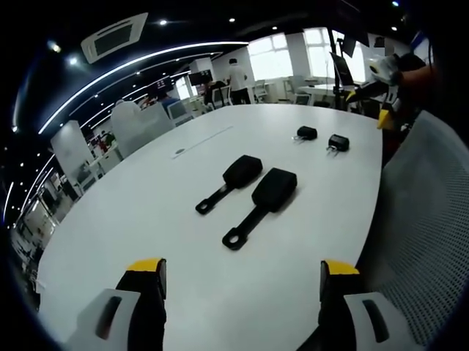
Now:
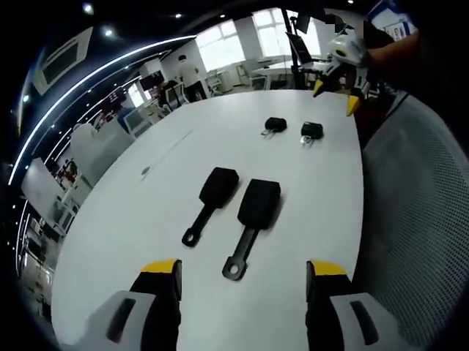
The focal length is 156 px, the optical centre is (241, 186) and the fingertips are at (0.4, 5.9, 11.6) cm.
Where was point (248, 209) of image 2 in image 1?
[263, 191]
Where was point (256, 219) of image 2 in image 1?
[268, 201]
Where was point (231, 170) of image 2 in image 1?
[257, 159]
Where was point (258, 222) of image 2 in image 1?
[269, 204]
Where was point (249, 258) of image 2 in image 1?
[252, 233]
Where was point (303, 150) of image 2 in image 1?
[327, 158]
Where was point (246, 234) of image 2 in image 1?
[255, 212]
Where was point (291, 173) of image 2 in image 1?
[311, 173]
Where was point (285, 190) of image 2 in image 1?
[302, 184]
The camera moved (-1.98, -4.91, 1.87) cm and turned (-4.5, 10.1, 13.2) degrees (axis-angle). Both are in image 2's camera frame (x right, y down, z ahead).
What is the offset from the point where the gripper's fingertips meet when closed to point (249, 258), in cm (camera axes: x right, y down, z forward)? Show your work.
Same point in image 1: (252, 233)
Lens distortion: too large to triangulate
Estimated depth ≈ 19.6 cm
Right of the camera ≈ 1.1 cm
Down from the camera ≈ 9.8 cm
From the fingertips = (right, down, depth) − fingertips = (1.1, 9.8, 19.6) − (0.4, 5.9, 11.6) = (0.7, 3.9, 8.0) cm
Between the fingers? no
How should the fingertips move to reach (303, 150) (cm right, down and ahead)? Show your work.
Same point in image 1: (327, 158)
Lens distortion: too large to triangulate
Estimated depth ≈ 30.9 cm
Right of the camera ≈ 13.2 cm
Down from the camera ≈ -7.8 cm
From the fingertips = (right, down, depth) − fingertips = (13.2, -7.8, 30.9) − (0.4, 5.9, 11.6) = (12.8, -13.7, 19.3) cm
Between the fingers? no
